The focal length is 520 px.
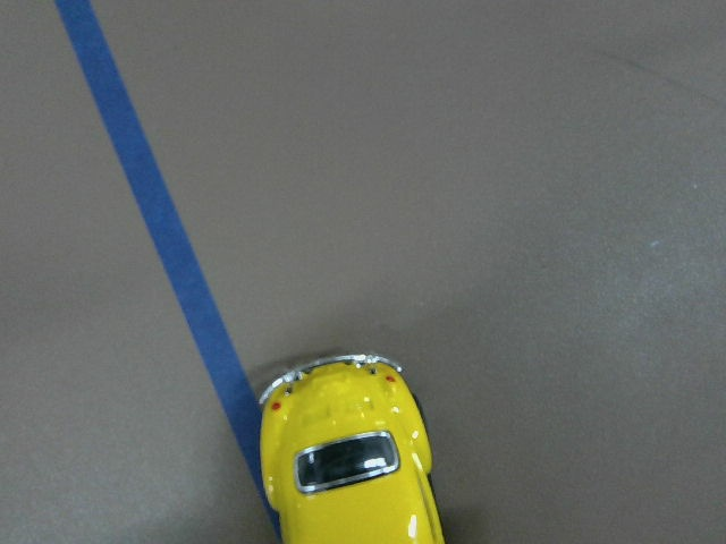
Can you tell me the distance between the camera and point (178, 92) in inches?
6.61

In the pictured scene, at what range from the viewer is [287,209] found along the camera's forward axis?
0.17m

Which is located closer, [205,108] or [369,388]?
[369,388]

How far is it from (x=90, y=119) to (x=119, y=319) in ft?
0.21

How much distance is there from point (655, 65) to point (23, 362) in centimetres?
22.8

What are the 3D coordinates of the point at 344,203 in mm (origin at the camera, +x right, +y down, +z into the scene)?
(-6, -22, 170)

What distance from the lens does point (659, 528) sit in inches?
6.71

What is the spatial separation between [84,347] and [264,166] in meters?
0.08

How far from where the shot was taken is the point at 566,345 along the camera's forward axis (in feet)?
0.56

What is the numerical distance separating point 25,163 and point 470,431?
0.540 ft

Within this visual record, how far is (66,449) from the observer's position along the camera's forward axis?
6.31 inches

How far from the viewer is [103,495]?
160mm

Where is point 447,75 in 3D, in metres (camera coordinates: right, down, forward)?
(0.028, -0.065, 0.174)

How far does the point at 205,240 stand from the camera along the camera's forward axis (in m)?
0.17

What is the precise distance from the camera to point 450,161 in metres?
0.17

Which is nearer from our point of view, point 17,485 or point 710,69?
point 17,485

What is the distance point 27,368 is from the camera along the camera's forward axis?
0.16 m

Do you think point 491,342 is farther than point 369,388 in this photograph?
Yes

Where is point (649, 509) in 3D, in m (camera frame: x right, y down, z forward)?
(0.094, 0.079, 0.171)

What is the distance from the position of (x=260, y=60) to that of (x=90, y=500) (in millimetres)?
148

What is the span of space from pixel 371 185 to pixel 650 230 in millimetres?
95
